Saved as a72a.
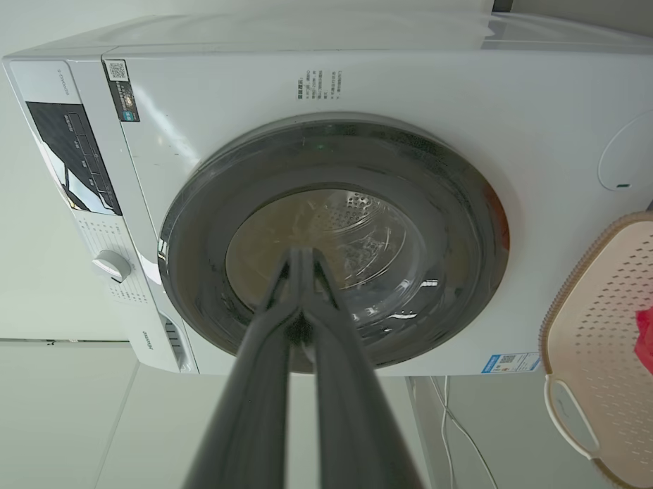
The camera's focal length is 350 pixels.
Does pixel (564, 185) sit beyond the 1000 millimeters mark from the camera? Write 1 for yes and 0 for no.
0
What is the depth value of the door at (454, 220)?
Roughly 459 millimeters.
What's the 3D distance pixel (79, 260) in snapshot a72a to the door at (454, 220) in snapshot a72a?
Roughly 1271 millimeters.
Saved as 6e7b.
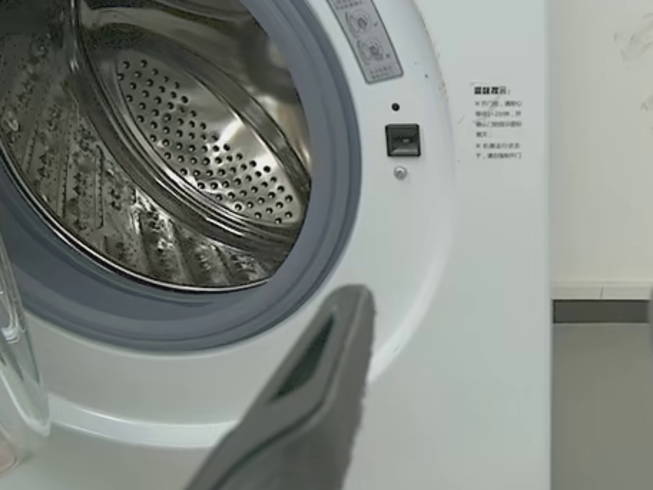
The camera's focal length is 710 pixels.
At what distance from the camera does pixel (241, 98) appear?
Roughly 897 millimeters.
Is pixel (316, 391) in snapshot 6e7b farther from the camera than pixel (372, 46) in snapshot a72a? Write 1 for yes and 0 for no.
0
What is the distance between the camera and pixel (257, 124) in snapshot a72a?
Roughly 390 millimeters.
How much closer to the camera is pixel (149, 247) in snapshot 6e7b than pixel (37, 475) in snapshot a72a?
173 millimeters.
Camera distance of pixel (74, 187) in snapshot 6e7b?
Roughly 849 millimeters.
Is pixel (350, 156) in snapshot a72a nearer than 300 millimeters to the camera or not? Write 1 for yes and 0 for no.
0
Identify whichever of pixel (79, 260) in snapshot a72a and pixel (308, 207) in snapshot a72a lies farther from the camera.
Pixel (79, 260) in snapshot a72a.
